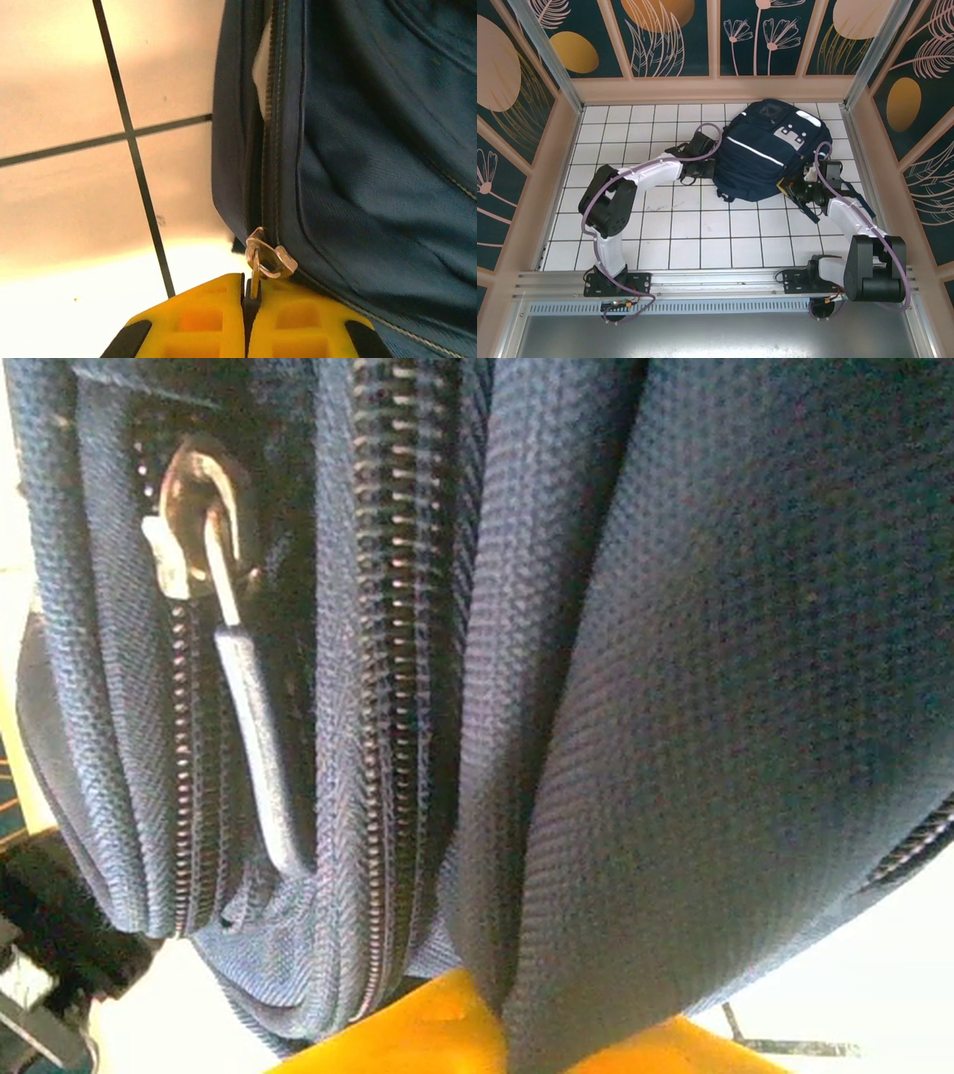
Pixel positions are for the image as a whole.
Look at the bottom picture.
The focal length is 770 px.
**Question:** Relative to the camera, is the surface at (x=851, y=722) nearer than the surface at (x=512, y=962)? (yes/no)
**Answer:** Yes

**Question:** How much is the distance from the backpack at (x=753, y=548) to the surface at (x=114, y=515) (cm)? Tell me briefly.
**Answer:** Around 6.0cm, point to point.

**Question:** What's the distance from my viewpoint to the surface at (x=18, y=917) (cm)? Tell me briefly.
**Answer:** Around 25.9cm.

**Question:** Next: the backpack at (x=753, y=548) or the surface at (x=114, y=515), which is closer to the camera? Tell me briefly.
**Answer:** The closer one is the backpack at (x=753, y=548).

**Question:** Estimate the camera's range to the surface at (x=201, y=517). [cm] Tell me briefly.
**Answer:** I'd say 7.5cm.

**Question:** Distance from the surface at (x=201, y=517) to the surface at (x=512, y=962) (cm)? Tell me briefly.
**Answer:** Approximately 5.3cm.

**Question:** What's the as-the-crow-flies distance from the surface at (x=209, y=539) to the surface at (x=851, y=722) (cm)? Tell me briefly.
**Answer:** I get 6.0cm.

